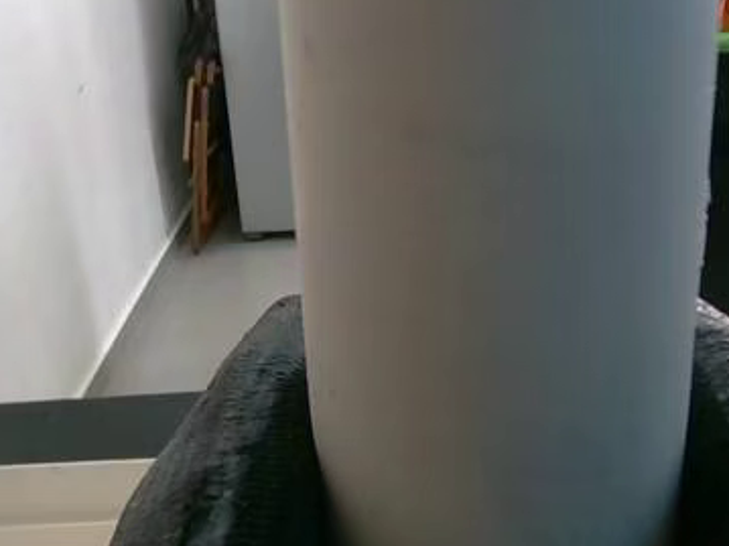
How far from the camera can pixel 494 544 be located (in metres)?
0.062

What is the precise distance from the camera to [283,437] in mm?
67

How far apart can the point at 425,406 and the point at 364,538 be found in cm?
1.4

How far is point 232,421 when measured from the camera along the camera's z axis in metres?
0.068

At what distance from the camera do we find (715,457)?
63 millimetres

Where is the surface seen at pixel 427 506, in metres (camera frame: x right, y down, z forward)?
(0.005, 0.017, 0.062)

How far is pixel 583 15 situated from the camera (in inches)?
2.03

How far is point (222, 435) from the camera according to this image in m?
0.066

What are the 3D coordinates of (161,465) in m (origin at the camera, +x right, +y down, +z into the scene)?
(-0.016, 0.015, 0.066)

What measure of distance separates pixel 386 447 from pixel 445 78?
0.028 meters

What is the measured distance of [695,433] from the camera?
66 millimetres

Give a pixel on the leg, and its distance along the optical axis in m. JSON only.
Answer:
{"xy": [492, 206], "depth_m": 0.054}

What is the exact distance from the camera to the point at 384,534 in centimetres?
6.5
